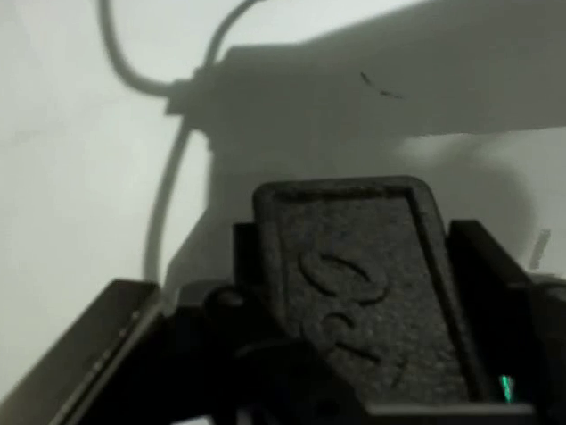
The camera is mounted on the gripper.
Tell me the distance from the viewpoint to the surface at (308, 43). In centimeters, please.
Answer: 31.8 cm.
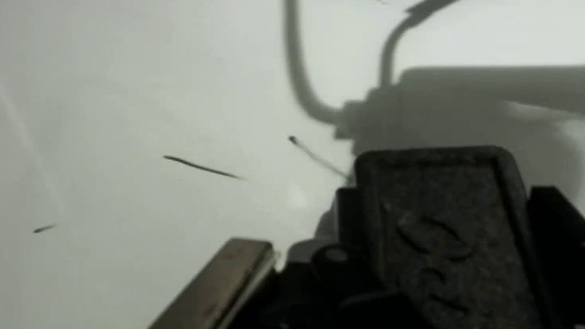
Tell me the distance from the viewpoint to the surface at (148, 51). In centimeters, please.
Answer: 31.6 cm.
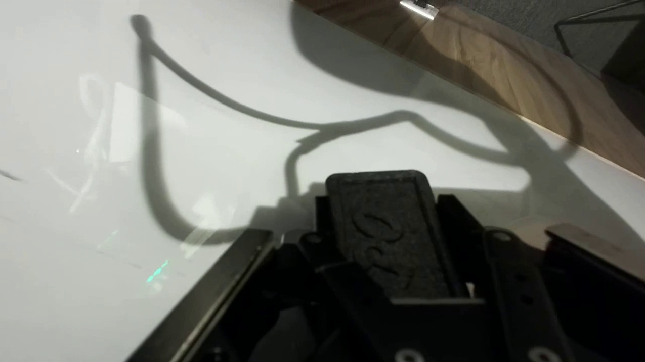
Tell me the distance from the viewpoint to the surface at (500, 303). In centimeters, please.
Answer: 8.8 cm.
